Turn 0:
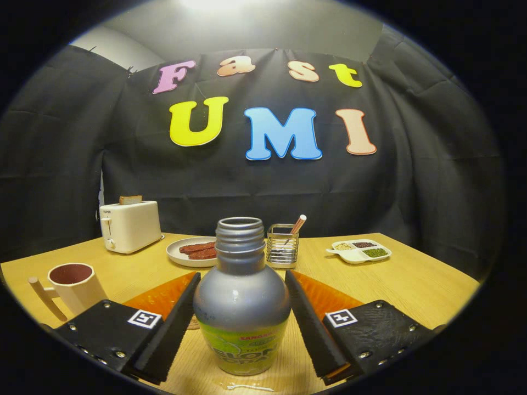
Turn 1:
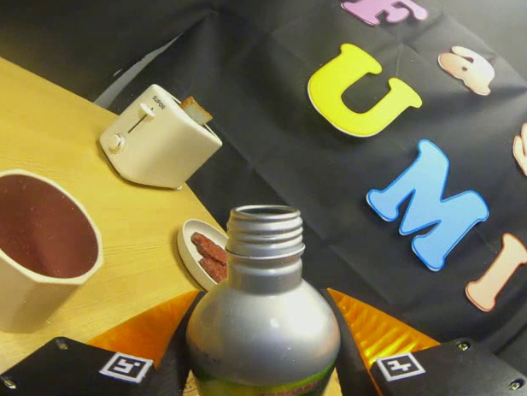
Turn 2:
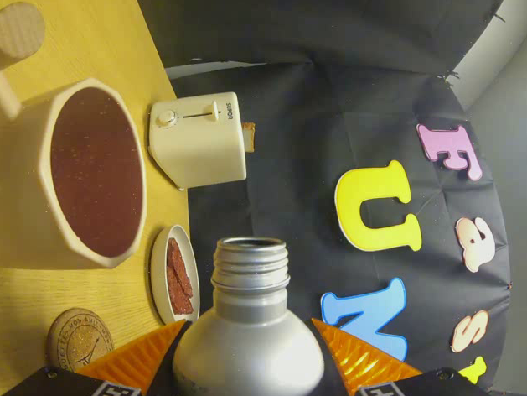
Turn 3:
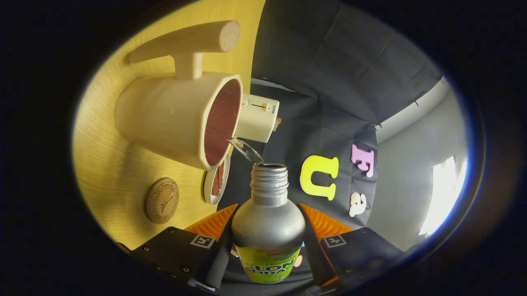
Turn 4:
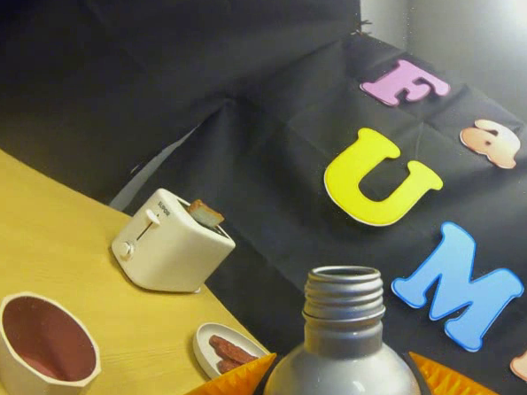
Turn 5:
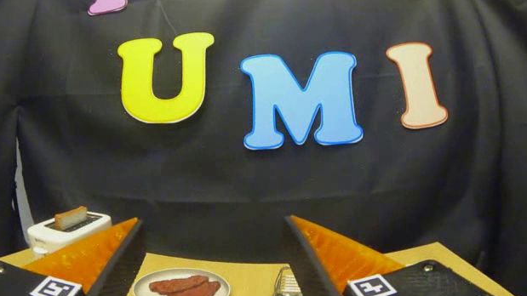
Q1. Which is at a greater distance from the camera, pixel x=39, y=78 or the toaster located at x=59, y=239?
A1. Pixel x=39, y=78

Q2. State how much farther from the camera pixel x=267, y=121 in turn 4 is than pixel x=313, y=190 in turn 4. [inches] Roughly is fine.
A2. About 8in

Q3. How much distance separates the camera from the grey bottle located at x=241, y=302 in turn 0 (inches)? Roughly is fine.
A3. About 3in

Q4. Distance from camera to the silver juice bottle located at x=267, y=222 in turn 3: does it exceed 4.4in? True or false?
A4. False

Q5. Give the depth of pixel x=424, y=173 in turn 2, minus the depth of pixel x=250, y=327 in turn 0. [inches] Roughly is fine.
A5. 33in

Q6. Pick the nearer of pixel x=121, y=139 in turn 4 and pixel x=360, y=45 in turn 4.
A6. Pixel x=121, y=139 in turn 4

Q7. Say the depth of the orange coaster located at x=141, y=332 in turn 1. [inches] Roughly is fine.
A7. About 4in

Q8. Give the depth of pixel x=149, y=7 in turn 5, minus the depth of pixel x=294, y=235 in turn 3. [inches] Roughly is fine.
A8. 27in

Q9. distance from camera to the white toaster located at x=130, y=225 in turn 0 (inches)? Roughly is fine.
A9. About 16in

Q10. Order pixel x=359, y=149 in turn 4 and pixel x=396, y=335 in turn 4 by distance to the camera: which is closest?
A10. Pixel x=396, y=335 in turn 4

